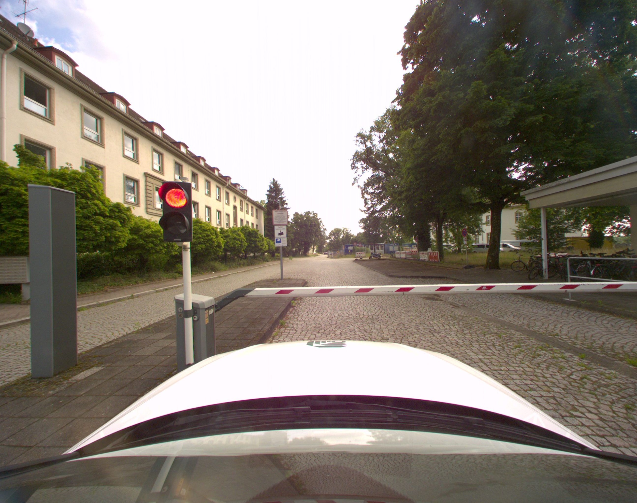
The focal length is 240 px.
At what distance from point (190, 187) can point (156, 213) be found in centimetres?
2338

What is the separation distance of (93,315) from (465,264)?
22.1m

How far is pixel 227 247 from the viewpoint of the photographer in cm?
2439

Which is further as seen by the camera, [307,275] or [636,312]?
[307,275]

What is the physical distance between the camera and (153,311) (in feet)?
22.8

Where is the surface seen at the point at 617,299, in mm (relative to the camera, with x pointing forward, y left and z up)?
(6144, -7599, -1256)

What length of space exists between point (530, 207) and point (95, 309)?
1744cm

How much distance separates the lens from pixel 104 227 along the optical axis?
9781 millimetres

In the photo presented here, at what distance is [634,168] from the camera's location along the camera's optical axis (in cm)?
671

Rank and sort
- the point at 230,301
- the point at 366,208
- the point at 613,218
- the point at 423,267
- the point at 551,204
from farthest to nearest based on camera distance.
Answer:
the point at 366,208, the point at 423,267, the point at 613,218, the point at 551,204, the point at 230,301

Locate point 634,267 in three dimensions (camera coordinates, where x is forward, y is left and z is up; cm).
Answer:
(710, -928, -50)

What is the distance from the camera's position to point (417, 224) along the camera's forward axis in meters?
27.4

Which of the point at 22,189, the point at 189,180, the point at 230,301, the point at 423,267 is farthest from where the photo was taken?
the point at 423,267

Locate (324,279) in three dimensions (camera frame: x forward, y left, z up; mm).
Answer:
(13722, -66, -1652)

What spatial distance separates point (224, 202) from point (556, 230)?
46.1 meters

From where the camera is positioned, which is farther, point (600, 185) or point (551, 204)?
point (551, 204)

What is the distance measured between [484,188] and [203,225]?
19539 millimetres

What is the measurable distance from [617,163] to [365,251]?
4910 centimetres

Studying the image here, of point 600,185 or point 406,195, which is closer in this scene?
point 600,185

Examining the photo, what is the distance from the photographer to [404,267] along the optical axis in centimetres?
2168

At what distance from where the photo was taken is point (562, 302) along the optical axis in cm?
648

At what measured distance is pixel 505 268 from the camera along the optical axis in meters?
15.3

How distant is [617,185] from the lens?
7181 millimetres
